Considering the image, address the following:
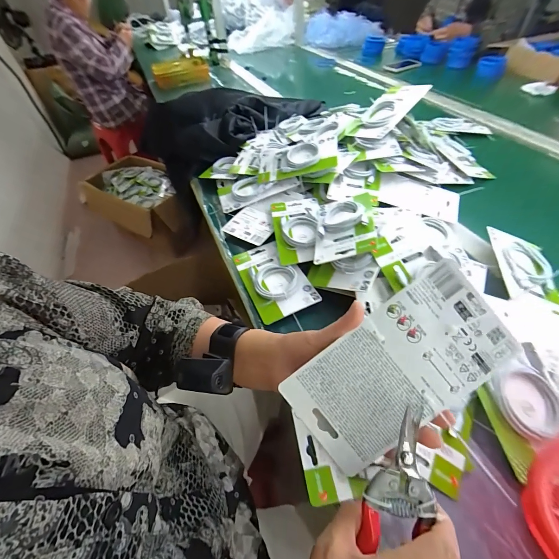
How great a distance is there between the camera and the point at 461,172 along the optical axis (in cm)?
66.7

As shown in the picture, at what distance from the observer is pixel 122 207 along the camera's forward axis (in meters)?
1.441

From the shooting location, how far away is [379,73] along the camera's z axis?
1.244m

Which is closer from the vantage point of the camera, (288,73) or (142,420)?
(142,420)

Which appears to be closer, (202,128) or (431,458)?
(431,458)

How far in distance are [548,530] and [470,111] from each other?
1067 mm

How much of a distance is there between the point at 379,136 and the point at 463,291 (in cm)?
47.5

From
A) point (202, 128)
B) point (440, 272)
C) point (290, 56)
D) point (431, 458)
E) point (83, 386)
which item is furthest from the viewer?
point (290, 56)

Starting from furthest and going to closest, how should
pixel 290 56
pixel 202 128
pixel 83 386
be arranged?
pixel 290 56 → pixel 202 128 → pixel 83 386

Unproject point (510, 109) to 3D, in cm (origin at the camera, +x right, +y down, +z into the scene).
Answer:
(83.0, -61.0, 100.8)

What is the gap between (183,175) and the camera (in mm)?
864

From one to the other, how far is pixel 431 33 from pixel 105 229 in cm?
228.6

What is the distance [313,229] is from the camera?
54.4 centimetres

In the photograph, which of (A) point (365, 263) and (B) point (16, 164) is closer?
(A) point (365, 263)

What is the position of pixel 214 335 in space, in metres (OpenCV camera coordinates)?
(-0.073, 0.064, 0.319)

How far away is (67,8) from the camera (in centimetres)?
146.4

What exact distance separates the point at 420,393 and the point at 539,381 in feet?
0.701

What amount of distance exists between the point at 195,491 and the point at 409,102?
0.759m

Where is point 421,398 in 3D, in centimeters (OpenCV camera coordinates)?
(11.9, 9.9, 23.4)

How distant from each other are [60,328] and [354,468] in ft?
0.915

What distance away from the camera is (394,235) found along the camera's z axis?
436 millimetres

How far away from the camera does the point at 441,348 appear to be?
9.12 inches

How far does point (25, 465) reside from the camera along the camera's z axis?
0.495ft
